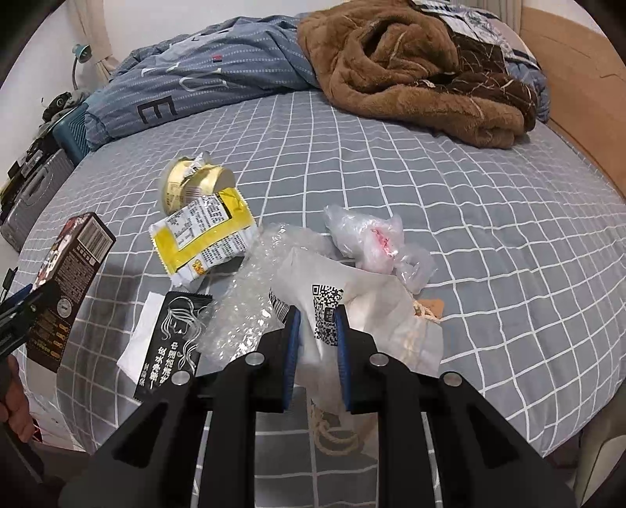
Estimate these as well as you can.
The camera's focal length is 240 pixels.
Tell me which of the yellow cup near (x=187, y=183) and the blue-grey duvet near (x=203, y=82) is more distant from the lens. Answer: The blue-grey duvet.
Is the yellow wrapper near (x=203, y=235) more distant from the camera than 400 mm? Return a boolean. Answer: False
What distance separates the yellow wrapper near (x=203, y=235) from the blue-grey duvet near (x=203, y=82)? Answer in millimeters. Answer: About 647 mm.
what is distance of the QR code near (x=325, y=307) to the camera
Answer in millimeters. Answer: About 116 mm.
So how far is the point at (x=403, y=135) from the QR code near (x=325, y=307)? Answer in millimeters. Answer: About 418 mm.
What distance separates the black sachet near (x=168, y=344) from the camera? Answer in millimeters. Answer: About 179 mm.
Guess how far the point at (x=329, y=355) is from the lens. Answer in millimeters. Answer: About 105 mm.
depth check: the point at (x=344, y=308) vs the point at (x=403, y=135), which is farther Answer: The point at (x=403, y=135).
